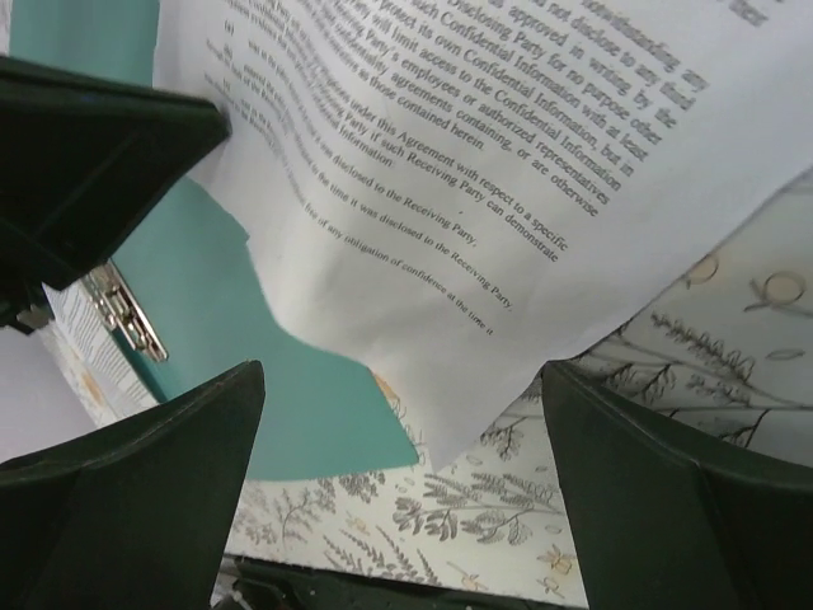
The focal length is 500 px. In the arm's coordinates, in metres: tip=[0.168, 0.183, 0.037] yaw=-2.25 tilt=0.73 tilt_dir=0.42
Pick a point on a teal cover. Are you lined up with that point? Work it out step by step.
Teal cover: at (328, 425)
Spot straight below the gripper: (456, 332)
Offset right in the picture ≈ -0.071 m
Offset up in the picture ≈ -0.086 m
Picture right, in the arm's axes = (cos(yaw), sin(yaw)) = (cos(-2.25), sin(-2.25)) = (-0.628, -0.778)
Picture up, in the arm's axes = (-sin(yaw), cos(yaw)) = (0.778, -0.628)
Move = offset right × picture right + offset up × picture up = -0.071 × (-0.628, -0.778) + (-0.086) × (0.778, -0.628) = (-0.022, 0.109) m
New position = tip + move = (0.168, 0.183) + (-0.022, 0.109) = (0.146, 0.292) m
Distance to move = √((-0.022)² + 0.109²) = 0.111 m
Lined up (within 0.02 m)? 0.111 ≥ 0.02, so no
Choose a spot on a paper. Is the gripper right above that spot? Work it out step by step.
Paper: at (464, 183)
Spot straight below the gripper: (456, 332)
Offset right in the picture ≈ 0.000 m
Offset up in the picture ≈ 0.051 m
Picture right, in the arm's axes = (cos(yaw), sin(yaw)) = (cos(-2.25), sin(-2.25)) = (-0.628, -0.778)
Picture up, in the arm's axes = (-sin(yaw), cos(yaw)) = (0.778, -0.628)
Move = offset right × picture right + offset up × picture up = 0.000 × (-0.628, -0.778) + 0.051 × (0.778, -0.628) = (0.040, -0.032) m
New position = tip + move = (0.168, 0.183) + (0.040, -0.032) = (0.208, 0.151) m
Distance to move = √(0.040² + (-0.032)²) = 0.051 m
Lined up (within 0.02 m)? 0.051 ≥ 0.02, so no
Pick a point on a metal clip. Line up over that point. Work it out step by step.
Metal clip: at (114, 301)
Spot straight below the gripper: (456, 332)
Offset right in the picture ≈ -0.304 m
Offset up in the picture ≈ -0.100 m (measured parallel to the ground, though from here the point appears above the landing spot)
Picture right, in the arm's axes = (cos(yaw), sin(yaw)) = (cos(-2.25), sin(-2.25)) = (-0.628, -0.778)
Picture up, in the arm's axes = (-sin(yaw), cos(yaw)) = (0.778, -0.628)
Move = offset right × picture right + offset up × picture up = -0.304 × (-0.628, -0.778) + (-0.100) × (0.778, -0.628) = (0.113, 0.299) m
New position = tip + move = (0.168, 0.183) + (0.113, 0.299) = (0.281, 0.482) m
Distance to move = √(0.113² + 0.299²) = 0.320 m
Already lined up (within 0.02 m)? 0.320 ≥ 0.02, so no
